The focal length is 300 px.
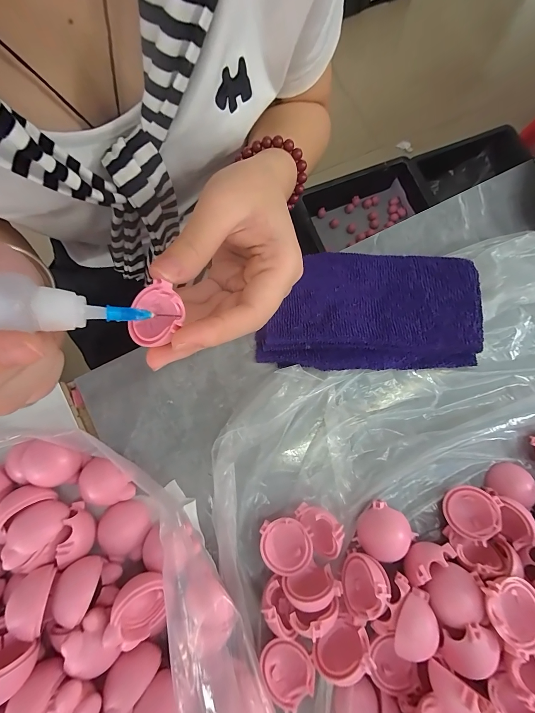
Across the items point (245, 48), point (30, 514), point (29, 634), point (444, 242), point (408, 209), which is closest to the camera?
point (29, 634)

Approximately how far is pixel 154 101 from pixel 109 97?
5.2 centimetres

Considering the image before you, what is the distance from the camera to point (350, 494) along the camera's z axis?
0.194m

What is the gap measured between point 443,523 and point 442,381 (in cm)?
9.1

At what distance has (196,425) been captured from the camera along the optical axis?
0.203m

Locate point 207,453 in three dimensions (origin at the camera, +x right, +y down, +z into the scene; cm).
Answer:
(-4.0, 6.4, 20.1)

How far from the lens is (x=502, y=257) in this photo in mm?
218

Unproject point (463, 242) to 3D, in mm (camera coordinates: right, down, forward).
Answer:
(152, -89, 235)

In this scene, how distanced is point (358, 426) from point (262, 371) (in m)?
0.075

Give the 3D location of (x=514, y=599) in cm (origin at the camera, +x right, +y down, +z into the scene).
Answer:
(13.1, 12.9, 16.1)

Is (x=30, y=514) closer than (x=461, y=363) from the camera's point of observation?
Yes

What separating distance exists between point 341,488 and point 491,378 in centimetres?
13.2

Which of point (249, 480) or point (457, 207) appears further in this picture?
point (457, 207)

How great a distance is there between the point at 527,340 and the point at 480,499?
12.3 centimetres

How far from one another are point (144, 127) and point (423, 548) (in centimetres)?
30.7

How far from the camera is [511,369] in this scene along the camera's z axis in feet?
0.713

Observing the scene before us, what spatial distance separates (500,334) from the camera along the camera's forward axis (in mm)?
221

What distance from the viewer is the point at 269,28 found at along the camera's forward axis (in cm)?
19.1

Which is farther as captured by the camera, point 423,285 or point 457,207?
point 457,207

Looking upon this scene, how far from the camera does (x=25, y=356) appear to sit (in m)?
0.103

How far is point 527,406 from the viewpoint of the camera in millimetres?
196

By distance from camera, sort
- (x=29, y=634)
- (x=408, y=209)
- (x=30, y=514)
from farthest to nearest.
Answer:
(x=408, y=209)
(x=30, y=514)
(x=29, y=634)

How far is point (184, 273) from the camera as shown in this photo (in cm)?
14.9
